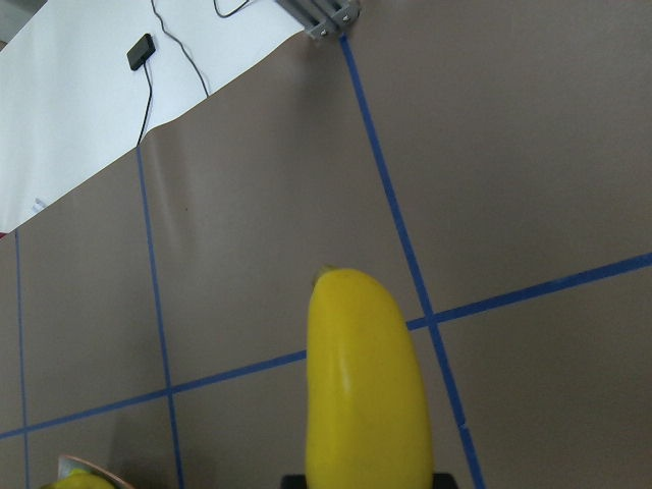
- Camera-to-pixel (360, 234) range?
1. 0.26 meters
2. 0.53 meters
3. 2.22 meters
4. 1.08 meters
- 2. 0.53 meters
- Pixel (434, 401) — depth?
1. 0.46 meters
2. 0.70 meters
3. 1.63 meters
4. 1.07 meters
- 1. 0.46 meters
- Nearer to camera: pixel (567, 207), or pixel (134, 163)?
1. pixel (134, 163)
2. pixel (567, 207)
- 2. pixel (567, 207)
- checking depth order, pixel (337, 85) or pixel (555, 355) nearer the camera?
1. pixel (337, 85)
2. pixel (555, 355)
- 2. pixel (555, 355)
- What distance separates pixel (360, 234) from pixel (337, 85)?
1. 0.32 meters
2. 0.19 meters
- 2. 0.19 meters
- I need the actual distance from pixel (134, 163) to pixel (555, 355), not the on-screen one.
1. 0.67 meters
2. 0.37 meters
3. 0.20 meters
4. 1.21 meters
- 1. 0.67 meters
- Does pixel (563, 100) lie beyond 0.3 meters of the camera?
1. No
2. Yes
- 2. Yes
- Please give distance of pixel (563, 100) from pixel (434, 401).
1. 0.16 meters
2. 0.60 meters
3. 0.31 meters
- 3. 0.31 meters
